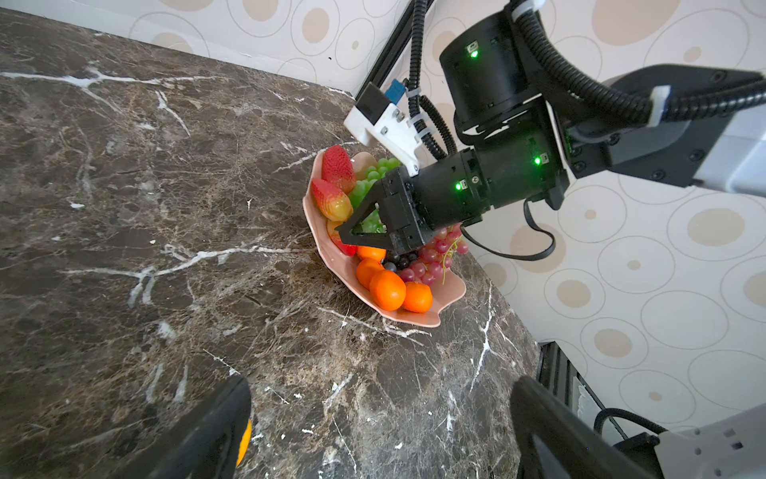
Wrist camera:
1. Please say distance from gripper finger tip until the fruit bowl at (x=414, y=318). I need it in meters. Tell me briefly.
The fruit bowl at (x=414, y=318) sits 0.205 m from the gripper's fingertips.
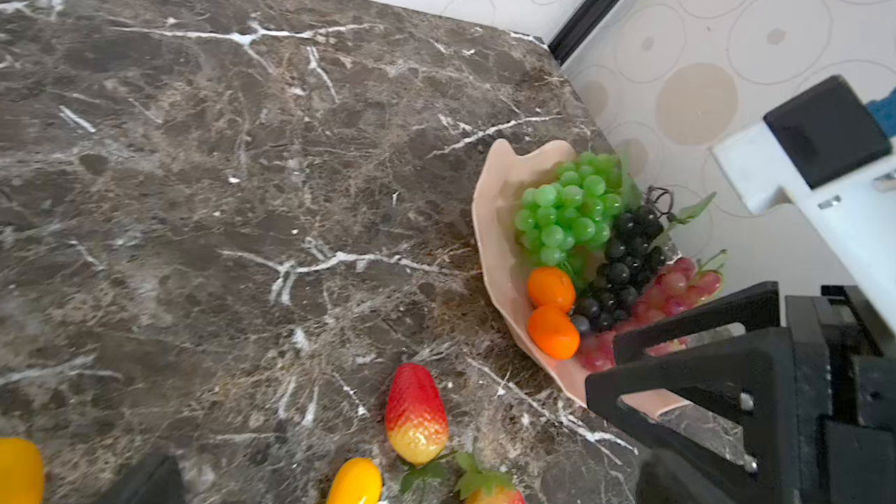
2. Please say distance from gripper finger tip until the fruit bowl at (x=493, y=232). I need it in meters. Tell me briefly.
The fruit bowl at (x=493, y=232) sits 0.346 m from the gripper's fingertips.
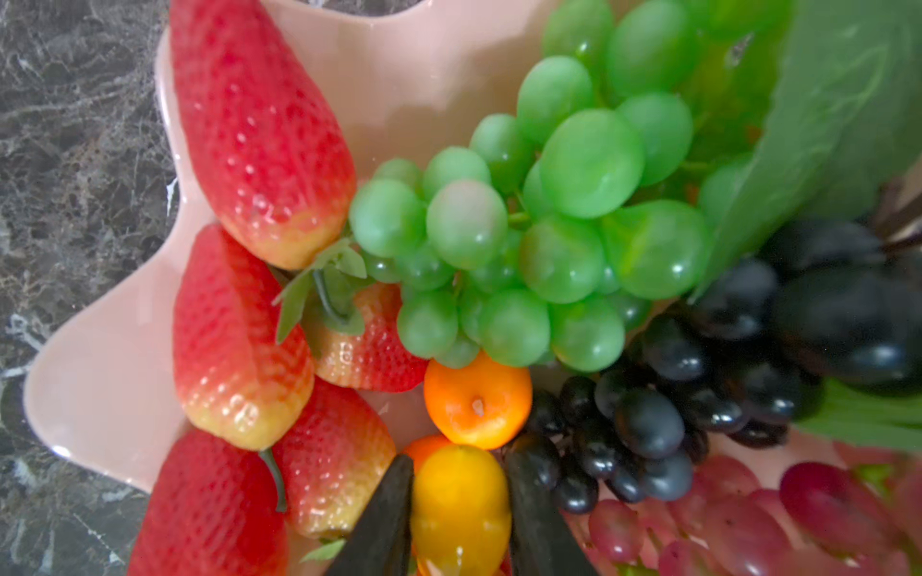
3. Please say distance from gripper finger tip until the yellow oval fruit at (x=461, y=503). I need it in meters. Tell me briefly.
The yellow oval fruit at (x=461, y=503) sits 0.018 m from the gripper's fingertips.
